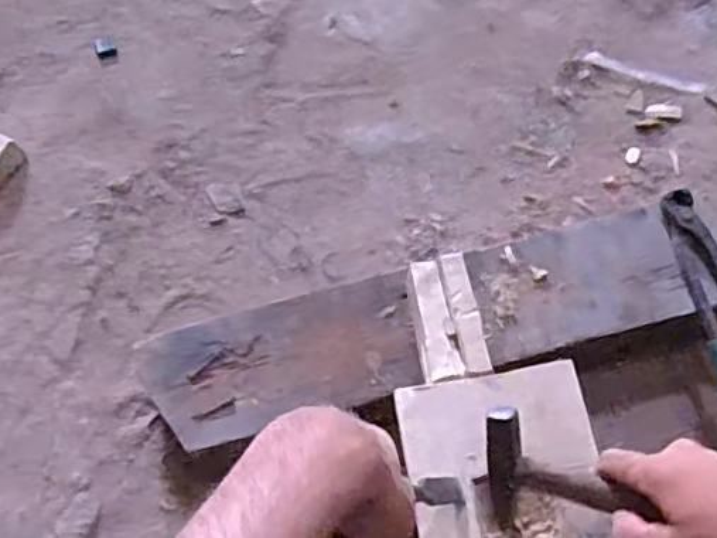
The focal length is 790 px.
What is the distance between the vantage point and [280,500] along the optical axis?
0.314 meters

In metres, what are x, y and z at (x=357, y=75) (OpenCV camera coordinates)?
(-0.001, -0.226, 0.928)

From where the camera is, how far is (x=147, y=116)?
3.025ft

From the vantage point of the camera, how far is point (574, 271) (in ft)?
2.324

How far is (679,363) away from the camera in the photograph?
2.242 ft

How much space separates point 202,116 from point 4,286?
281mm

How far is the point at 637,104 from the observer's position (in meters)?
0.879

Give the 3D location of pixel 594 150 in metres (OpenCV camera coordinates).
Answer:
(0.259, -0.130, 0.861)

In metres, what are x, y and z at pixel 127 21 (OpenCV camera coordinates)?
(-0.282, -0.303, 0.984)

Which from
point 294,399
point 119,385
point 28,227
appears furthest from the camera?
point 28,227

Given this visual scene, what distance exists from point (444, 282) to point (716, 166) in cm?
38.8

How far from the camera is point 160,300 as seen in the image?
0.811 meters

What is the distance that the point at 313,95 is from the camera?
3.022 feet

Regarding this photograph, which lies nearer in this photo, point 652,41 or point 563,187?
point 563,187

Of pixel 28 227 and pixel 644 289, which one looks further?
pixel 28 227

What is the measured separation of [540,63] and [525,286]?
1.128ft

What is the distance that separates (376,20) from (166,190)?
0.328m

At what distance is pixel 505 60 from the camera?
3.045ft

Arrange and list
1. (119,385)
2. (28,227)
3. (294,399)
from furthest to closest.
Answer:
(28,227) > (119,385) > (294,399)

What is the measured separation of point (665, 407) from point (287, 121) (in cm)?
50.6

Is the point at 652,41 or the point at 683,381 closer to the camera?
the point at 683,381

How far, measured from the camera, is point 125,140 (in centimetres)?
90.9

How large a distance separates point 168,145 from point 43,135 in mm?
143
